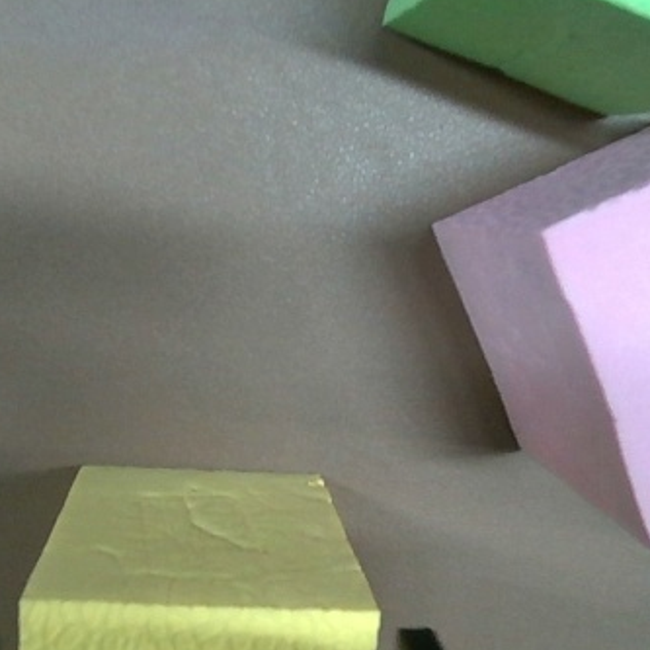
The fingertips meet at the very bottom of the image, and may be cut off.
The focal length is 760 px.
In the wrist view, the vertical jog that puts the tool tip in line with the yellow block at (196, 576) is 28 millimetres up.
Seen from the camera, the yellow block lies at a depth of 131 millimetres.
